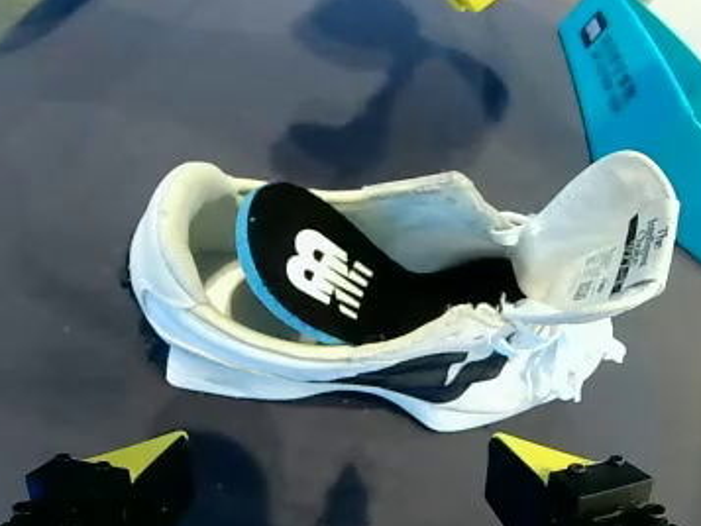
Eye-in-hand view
What distance separates the tongue near x=607, y=244 from the point at x=645, y=454 (centimeters)?
=> 27.7
So how far away from us is the tongue near x=607, y=244 in this picture (centimeters)?
=> 13.5
which one closer to camera, the insole near x=309, y=281 or the table near x=79, y=103?
=> insole
what is distance of the point at x=570, y=424 to the camera
In centimeters, please.
=> 26.1
Camera distance of the point at x=118, y=4 (centimeters)?
=> 30.9
How far is it from the table near x=79, y=103 over to the insole near x=309, y=281 (centimeters)?
=> 25.8
Determine whether the point at x=645, y=454 is positioned at a distance of less than 20 centimetres from the camera. Reply YES or NO.
=> NO
is the point at x=493, y=140 closer than 30 centimetres to the camera
Reply YES or NO.
=> NO
